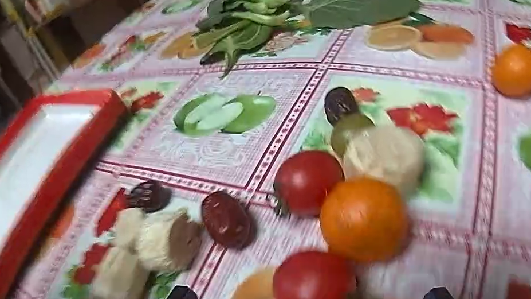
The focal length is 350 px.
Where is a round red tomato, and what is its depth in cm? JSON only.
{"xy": [315, 287], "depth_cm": 12.3}
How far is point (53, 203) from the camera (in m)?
0.218
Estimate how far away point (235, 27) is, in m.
0.313
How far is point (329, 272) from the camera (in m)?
0.125
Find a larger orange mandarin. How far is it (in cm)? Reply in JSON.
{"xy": [362, 219], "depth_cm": 13.0}
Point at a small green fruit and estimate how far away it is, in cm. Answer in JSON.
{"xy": [347, 133], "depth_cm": 17.6}
